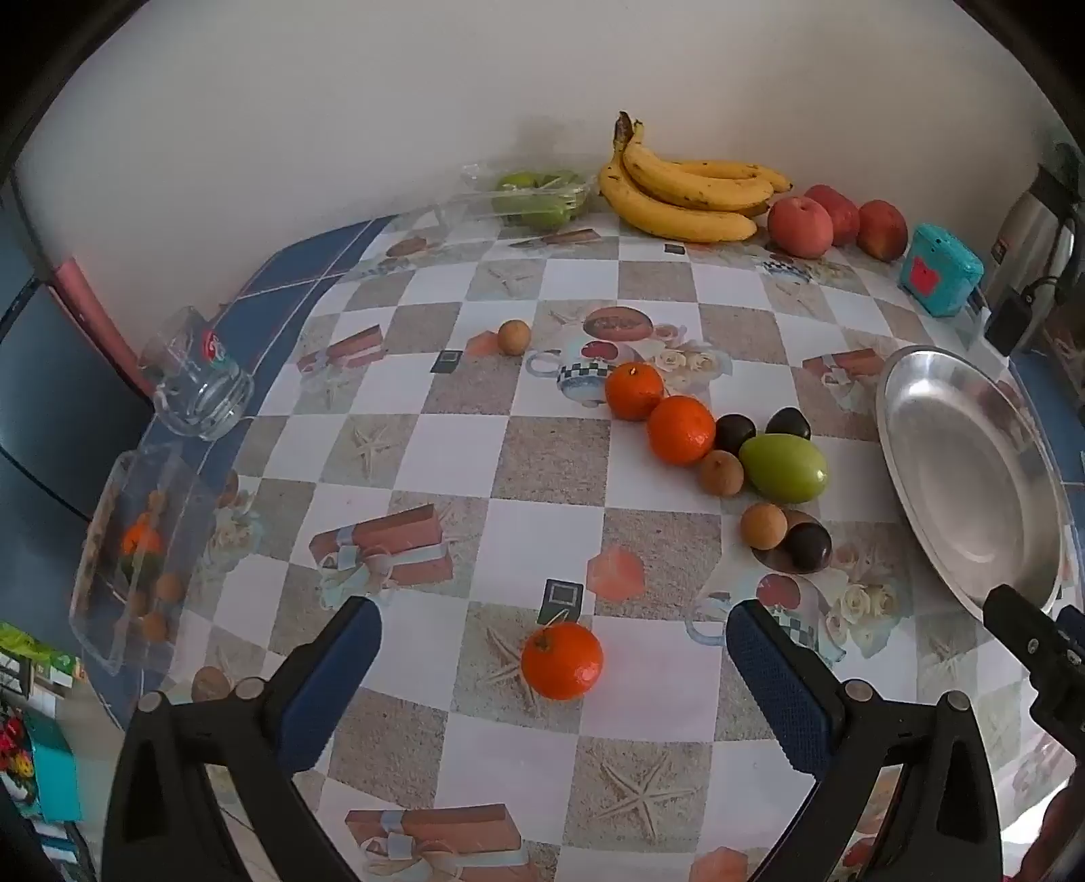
**Question:** Which has the narrower real-world width, the tangerine @ (635, 387) or the brown fruit @ (763, 525)?
**Answer:** brown fruit

**Question:** The orange @ (563, 657) stays where it is. Does the small dark round fruit @ (736, 430) need to be moved left or right to reach it?
**Answer:** left

**Question:** Answer up or down. In the frame, which way is the small dark round fruit @ (736, 430) from the orange @ (563, 657)?
**Answer:** up

